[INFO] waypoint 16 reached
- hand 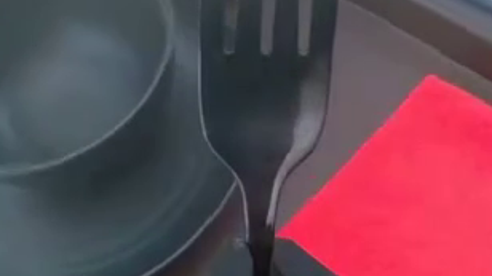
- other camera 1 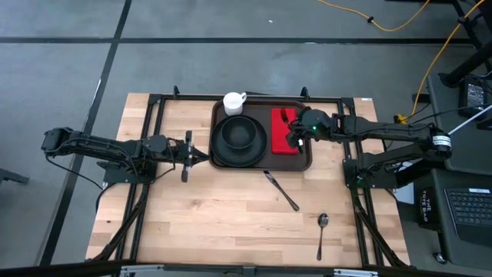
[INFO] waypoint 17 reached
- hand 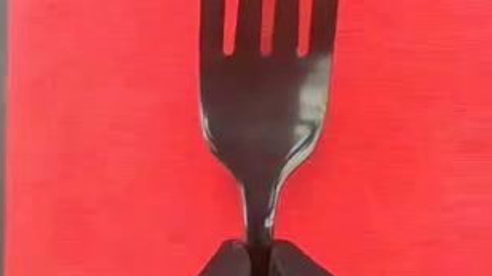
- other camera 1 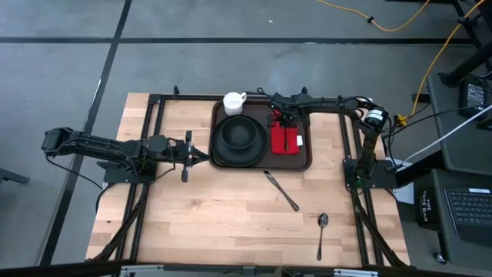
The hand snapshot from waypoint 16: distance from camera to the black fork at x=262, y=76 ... 99 millimetres.
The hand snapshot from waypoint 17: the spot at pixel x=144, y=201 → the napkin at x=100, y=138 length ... 16 millimetres.
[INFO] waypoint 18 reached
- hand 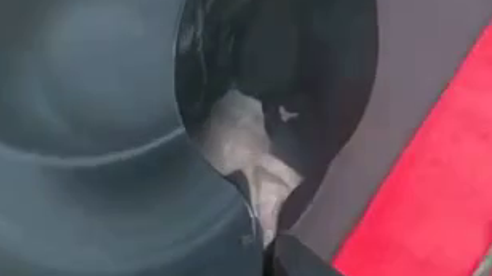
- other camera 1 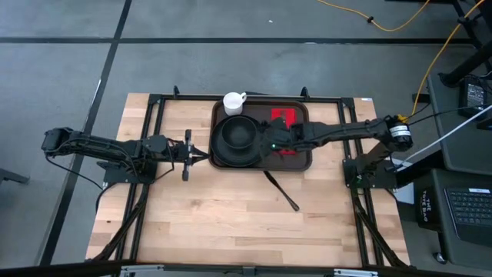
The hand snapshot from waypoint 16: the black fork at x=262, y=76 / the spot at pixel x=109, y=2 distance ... 258 millimetres.
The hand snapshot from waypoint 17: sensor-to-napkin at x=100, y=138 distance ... 107 millimetres.
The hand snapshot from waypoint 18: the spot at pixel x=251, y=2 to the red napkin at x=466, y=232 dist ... 201 millimetres.
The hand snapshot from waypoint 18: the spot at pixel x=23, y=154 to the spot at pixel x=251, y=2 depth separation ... 93 millimetres.
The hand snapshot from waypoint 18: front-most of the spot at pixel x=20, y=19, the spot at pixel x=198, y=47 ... The spot at pixel x=198, y=47.
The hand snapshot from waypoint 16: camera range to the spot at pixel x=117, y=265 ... 274 millimetres.
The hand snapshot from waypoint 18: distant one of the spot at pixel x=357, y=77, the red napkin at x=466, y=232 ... The red napkin at x=466, y=232.
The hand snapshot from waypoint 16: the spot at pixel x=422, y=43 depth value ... 359 millimetres.
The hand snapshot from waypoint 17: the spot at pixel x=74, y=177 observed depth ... 108 millimetres.
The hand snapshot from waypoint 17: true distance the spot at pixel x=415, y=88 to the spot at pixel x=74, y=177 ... 72 millimetres.
